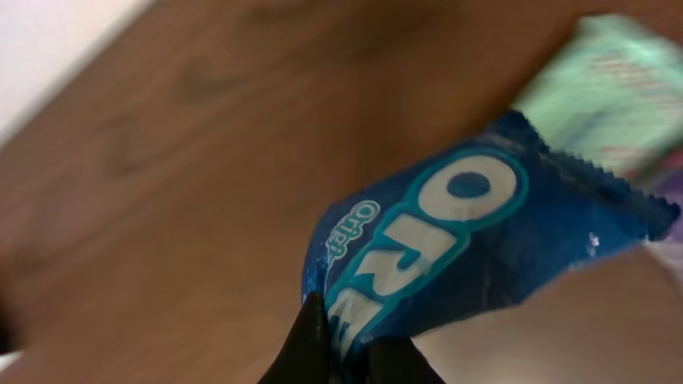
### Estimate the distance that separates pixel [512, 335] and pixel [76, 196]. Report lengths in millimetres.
Approx. 363 mm.

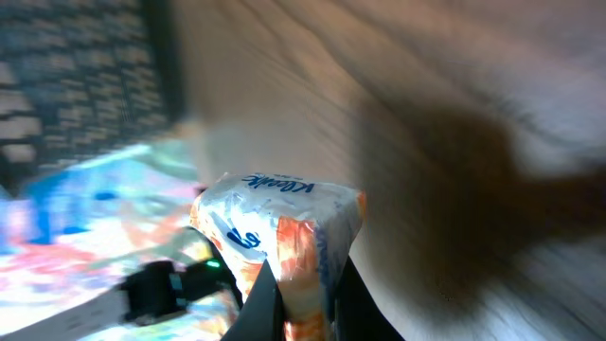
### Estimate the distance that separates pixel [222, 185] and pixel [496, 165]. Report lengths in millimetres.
Approx. 76 mm.

